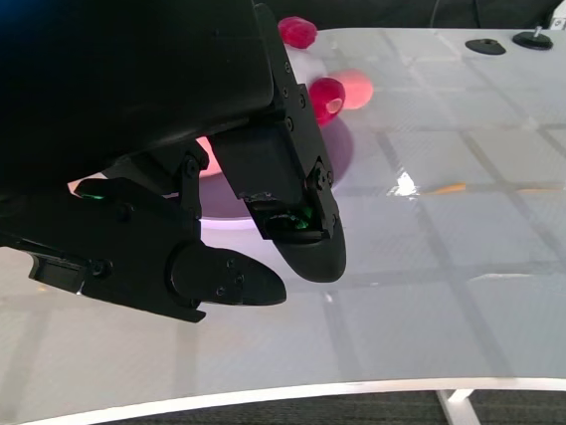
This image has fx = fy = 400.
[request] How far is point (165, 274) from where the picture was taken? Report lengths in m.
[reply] Depth: 0.103m.
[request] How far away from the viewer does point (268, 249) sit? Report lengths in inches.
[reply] Point (268, 249) sits about 11.1in away.
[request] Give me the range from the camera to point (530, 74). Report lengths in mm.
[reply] 538mm, roughly.
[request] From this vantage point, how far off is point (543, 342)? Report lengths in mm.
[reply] 239mm or so.
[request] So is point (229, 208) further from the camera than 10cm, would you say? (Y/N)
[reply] Y
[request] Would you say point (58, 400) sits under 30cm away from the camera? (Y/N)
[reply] Y
